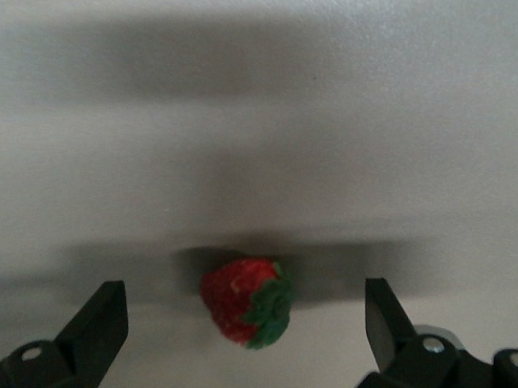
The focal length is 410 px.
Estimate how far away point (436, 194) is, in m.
0.152
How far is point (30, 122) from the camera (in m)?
0.146
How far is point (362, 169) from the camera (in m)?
0.150
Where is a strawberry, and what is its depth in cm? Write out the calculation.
Location: (247, 294)
Endpoints: (233, 262), (270, 343)
Size in the image = √((270 - 233)² + (343 - 262)²) = 89 px
Physical size ≈ 3.3 cm
Distance from the camera = focal length × physical size / size in the image = 410 × 3.3 / 89 = 15.2 cm
